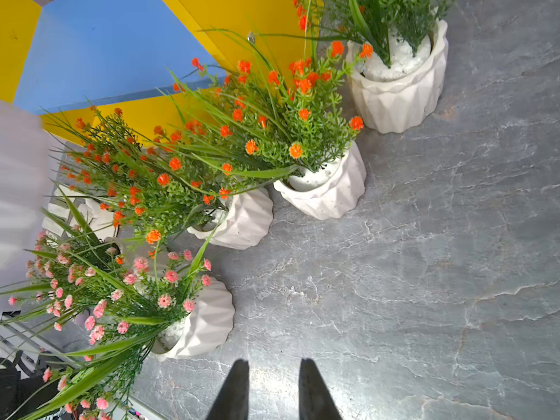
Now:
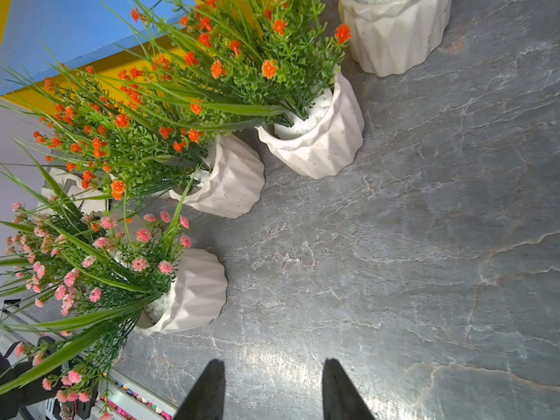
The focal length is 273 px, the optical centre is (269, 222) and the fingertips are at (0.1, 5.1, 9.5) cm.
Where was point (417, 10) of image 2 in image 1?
[415, 89]
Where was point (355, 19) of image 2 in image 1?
[362, 89]
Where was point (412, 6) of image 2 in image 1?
[411, 86]
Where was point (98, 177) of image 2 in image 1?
[127, 217]
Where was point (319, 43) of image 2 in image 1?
[334, 120]
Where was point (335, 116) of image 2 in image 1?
[343, 174]
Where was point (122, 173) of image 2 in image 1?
[156, 221]
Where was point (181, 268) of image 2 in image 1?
[197, 300]
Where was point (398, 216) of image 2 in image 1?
[395, 260]
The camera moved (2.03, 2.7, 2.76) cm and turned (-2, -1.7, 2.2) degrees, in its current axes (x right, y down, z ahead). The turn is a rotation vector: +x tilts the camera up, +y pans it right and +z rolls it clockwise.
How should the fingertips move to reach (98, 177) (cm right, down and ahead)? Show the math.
Match in image 1: (127, 217)
Lens distortion: small
Without the rotation = (127, 217) rotated by (2, 1.7, -2.2) degrees = (137, 213)
Disparity in x = 137 - 98 = 39 px
Pixels from centre = 137 - 269 = -132 px
Depth = (focal length * move right - pixels from centre * move ahead) / disparity = (273 * 2.03 - (-132) * 2.76) / 39 = (554.19 - (-364.32)) / 39 = 918.51 / 39 = 23.6 cm
Right of the camera: about -14.9 cm
Down from the camera: about -3.6 cm
From the fingertips = (right, down, depth) - fingertips = (-14.9, -3.6, 23.6) - (0.1, 5.1, 9.5) = (-15.0, -8.7, 14.1) cm
Would closing now pinch that exact spot? no
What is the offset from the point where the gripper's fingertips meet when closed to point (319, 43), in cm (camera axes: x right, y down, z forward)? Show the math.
Match in image 1: (334, 120)
Lens distortion: small
Without the rotation = (334, 120) rotated by (2, 1.7, -2.2) degrees = (339, 106)
Disparity in y = 106 - 43 = 63 px
Pixels from centre = 106 - 222 = -116 px
Depth = (focal length * move down - pixels from centre * move ahead) / disparity = (273 * 2.7 - (-116) * 2.76) / 63 = (737.1 - (-320.16)) / 63 = 1057.26 / 63 = 16.8 cm
Right of the camera: about 3.1 cm
Down from the camera: about -10.3 cm
From the fingertips = (right, down, depth) - fingertips = (3.1, -10.3, 16.8) - (0.1, 5.1, 9.5) = (3.0, -15.4, 7.3) cm
Would closing now pinch that exact spot? no
